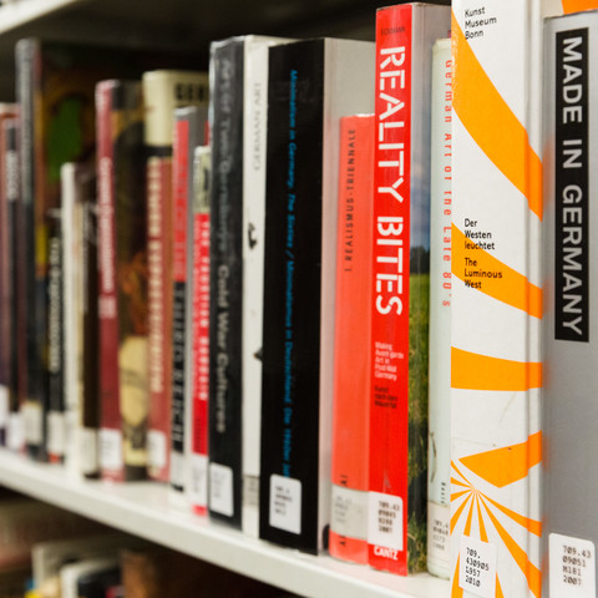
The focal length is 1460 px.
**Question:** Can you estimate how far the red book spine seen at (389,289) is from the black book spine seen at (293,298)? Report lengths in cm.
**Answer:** The distance is about 7.7 centimeters.

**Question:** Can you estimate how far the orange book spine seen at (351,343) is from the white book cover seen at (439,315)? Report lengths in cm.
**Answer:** The distance is about 5.7 centimeters.

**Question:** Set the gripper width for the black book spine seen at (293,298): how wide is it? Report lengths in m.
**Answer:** Around 0.029 meters, I'd say.

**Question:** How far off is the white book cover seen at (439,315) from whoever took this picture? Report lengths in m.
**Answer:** Estimated at 0.728 meters.

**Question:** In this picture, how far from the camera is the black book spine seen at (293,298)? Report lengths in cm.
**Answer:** The camera is 79.6 centimeters from the black book spine seen at (293,298).

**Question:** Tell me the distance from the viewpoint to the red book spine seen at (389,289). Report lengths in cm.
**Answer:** Around 73.5 centimeters.

